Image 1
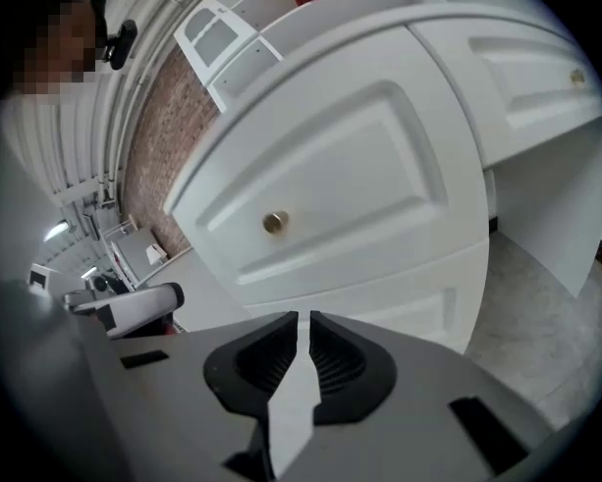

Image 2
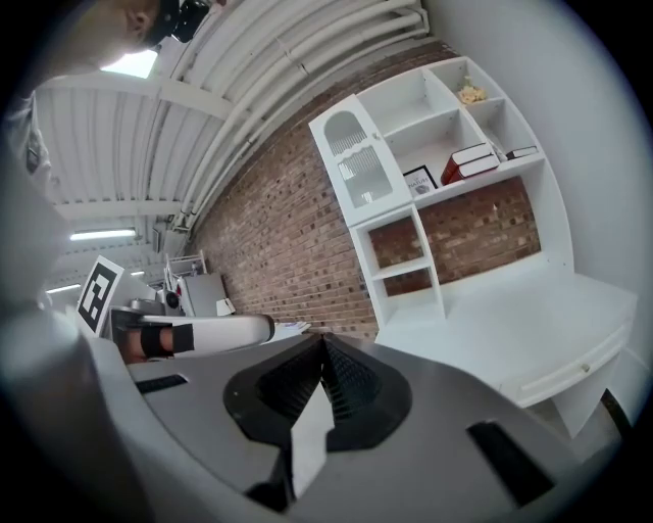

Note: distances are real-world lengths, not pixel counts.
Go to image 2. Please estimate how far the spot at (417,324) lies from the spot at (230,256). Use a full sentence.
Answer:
Between the spot at (417,324) and the spot at (230,256), the distance is 2126 mm.
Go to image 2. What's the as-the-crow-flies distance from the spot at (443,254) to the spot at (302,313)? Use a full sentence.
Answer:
The spot at (302,313) lies at a distance from the spot at (443,254) of about 1181 mm.
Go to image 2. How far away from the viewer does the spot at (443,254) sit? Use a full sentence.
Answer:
Looking through the camera, the spot at (443,254) is about 745 mm away.
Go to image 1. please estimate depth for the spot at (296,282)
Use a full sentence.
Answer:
The spot at (296,282) has a depth from the camera of 191 mm.
